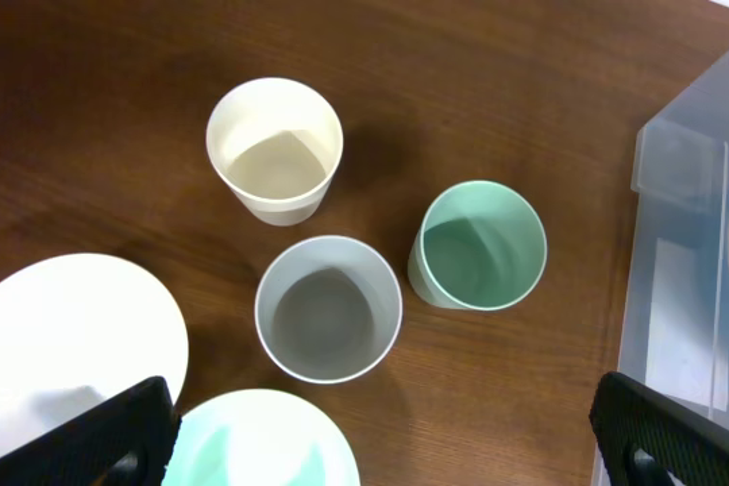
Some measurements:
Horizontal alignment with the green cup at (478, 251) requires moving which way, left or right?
Right
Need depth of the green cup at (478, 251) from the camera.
About 0.327 m
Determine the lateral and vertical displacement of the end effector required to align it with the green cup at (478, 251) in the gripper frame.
Right: 0.067 m / down: 0.077 m
